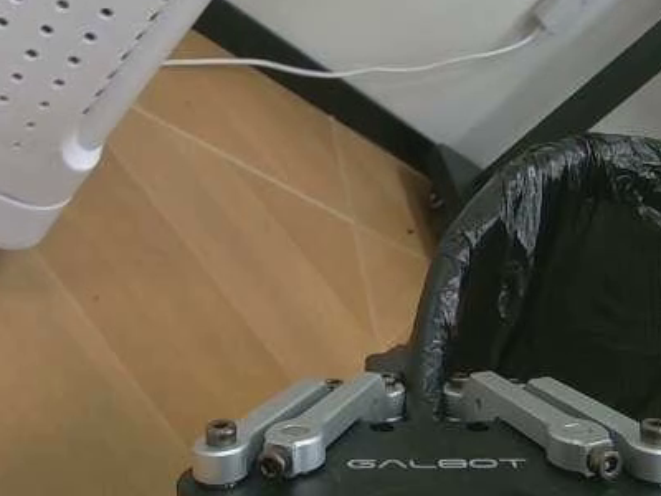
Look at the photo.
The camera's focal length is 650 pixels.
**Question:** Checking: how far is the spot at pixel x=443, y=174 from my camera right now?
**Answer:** Roughly 966 mm.

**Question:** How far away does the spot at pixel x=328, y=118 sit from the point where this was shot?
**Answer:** Roughly 995 mm.

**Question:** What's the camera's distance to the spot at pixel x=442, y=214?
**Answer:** Roughly 1073 mm.

